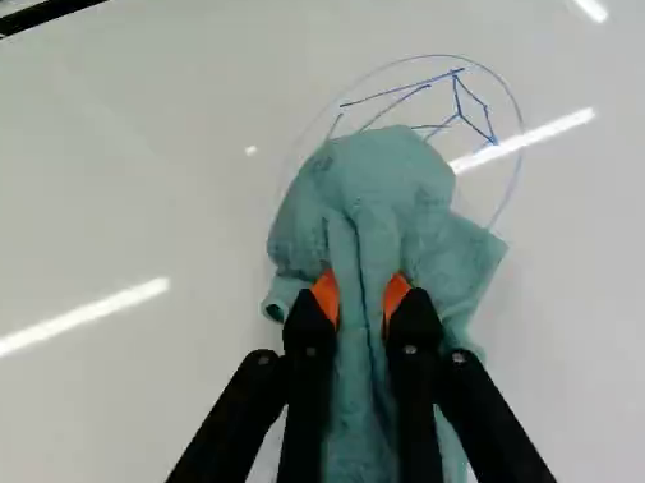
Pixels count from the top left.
What distance is the green towel at (368,198) from the camera at?
Answer: approximately 14.7 cm
Tell me the distance from the camera to the white table at (95,191).
Answer: approximately 26.7 cm
How far into the scene is the blue marker drawing at (457,104), counting from the camera?
Answer: approximately 25.5 cm
